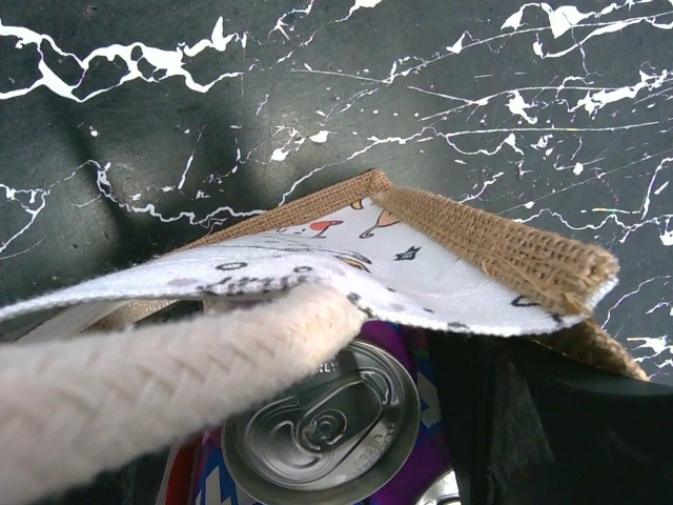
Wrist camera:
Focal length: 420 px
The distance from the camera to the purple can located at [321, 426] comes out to 10.9 cm.
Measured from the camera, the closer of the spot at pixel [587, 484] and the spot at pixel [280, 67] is the spot at pixel [587, 484].
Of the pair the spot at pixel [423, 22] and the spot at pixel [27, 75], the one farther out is the spot at pixel [423, 22].
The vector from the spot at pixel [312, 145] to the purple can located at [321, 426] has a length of 13.7 cm.
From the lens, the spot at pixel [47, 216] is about 18.5 cm away.
